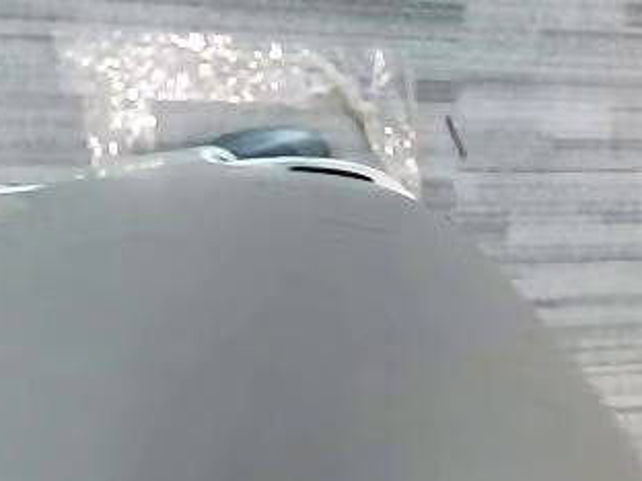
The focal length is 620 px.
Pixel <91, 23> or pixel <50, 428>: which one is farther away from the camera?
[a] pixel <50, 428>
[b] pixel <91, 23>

[b] pixel <91, 23>

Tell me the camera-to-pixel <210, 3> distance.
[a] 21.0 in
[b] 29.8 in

[a] 21.0 in

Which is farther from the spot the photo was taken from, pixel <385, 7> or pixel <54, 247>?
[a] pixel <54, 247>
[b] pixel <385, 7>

[b] pixel <385, 7>

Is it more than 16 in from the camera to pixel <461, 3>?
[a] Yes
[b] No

[a] Yes

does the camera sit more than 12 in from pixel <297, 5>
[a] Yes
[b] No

[a] Yes

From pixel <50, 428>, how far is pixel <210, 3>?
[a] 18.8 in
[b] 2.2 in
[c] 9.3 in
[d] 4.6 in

[a] 18.8 in

